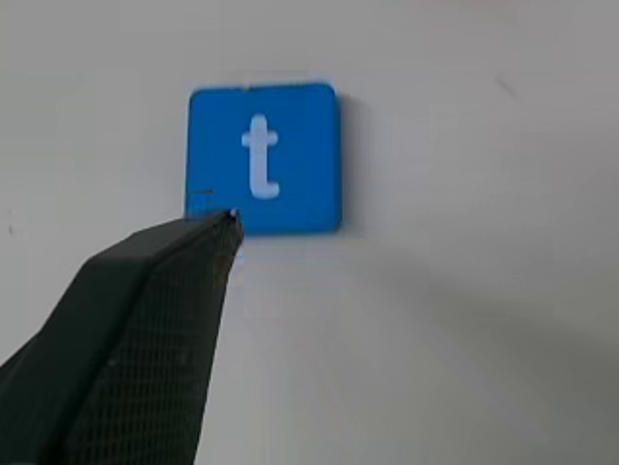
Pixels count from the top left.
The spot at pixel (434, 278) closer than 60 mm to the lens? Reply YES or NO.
NO

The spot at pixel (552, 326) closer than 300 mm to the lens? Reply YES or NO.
YES

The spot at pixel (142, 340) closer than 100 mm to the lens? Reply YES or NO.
YES

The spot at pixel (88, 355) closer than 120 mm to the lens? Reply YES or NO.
YES

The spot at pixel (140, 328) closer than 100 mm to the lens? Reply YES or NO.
YES

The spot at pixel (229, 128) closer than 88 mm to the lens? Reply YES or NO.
NO

